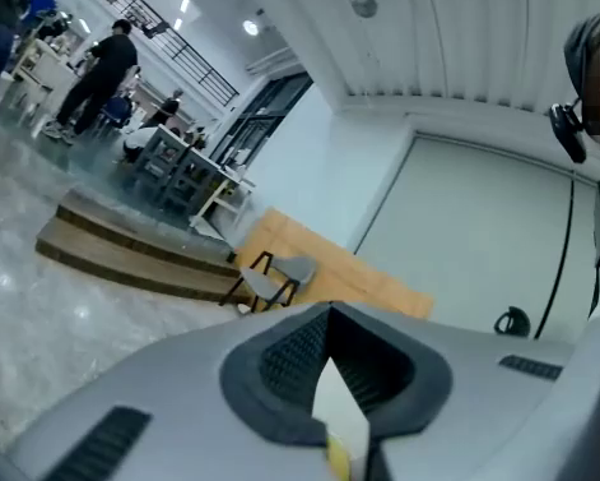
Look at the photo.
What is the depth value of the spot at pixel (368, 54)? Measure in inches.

Approximately 44.8 inches.

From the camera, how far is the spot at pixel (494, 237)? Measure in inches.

Approximately 37.1 inches.

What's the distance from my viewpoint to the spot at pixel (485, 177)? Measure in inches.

Approximately 40.8 inches.

